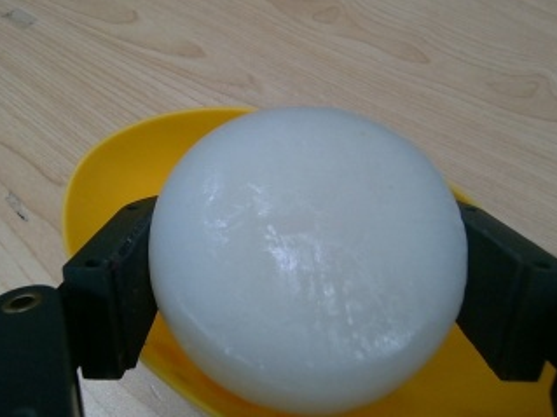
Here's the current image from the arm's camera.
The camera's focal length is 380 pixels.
<question>Which is at a greater distance from the camera, the yellow bowl-like shell at x=117, y=168 or the spot at pixel x=252, y=105? Not visible? Then just say "null".</question>
<answer>the spot at pixel x=252, y=105</answer>
<question>Camera-to-spot at pixel x=407, y=372 range? Round it.</question>
<answer>approx. 7 cm</answer>
<question>How far is the spot at pixel x=72, y=75 located from the spot at pixel x=495, y=259? Round it.</question>
<answer>approx. 21 cm</answer>
